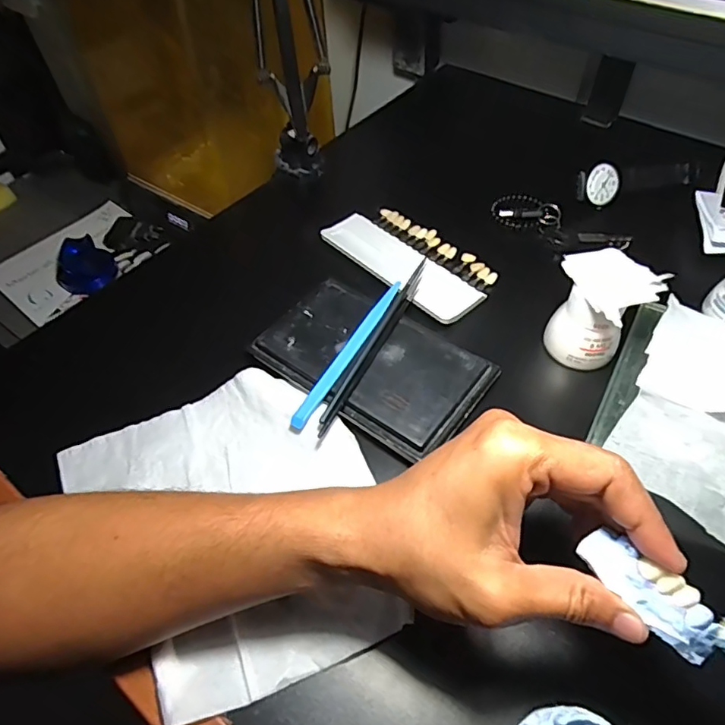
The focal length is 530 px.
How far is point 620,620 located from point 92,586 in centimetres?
22.6

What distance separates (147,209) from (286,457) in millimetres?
574

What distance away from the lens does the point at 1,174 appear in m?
0.910

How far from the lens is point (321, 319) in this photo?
0.393 meters

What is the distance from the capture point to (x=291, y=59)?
46.0 cm

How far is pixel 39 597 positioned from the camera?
23.5cm

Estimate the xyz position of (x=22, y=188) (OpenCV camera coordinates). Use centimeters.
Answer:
(-55.0, -28.1, 86.2)

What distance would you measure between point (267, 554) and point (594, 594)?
0.139 metres

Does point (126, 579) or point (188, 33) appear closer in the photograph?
point (126, 579)

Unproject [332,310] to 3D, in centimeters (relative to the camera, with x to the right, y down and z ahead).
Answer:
(-2.3, -3.9, 39.9)

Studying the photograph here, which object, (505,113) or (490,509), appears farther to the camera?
(505,113)

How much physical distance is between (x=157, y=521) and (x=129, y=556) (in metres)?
0.019

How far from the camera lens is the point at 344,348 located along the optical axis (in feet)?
1.216

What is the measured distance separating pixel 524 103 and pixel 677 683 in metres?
0.619

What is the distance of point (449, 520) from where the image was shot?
220mm

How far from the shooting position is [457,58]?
26.36 inches

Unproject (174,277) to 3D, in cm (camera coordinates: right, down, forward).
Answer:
(-18.4, -8.3, 52.4)

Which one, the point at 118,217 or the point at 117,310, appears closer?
the point at 117,310

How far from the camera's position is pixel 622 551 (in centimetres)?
22.4

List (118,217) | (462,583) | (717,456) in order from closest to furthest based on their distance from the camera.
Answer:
(462,583) → (717,456) → (118,217)

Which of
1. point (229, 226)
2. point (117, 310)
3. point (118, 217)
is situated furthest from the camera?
point (118, 217)

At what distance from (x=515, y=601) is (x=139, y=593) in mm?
165

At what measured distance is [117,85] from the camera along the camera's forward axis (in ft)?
2.518
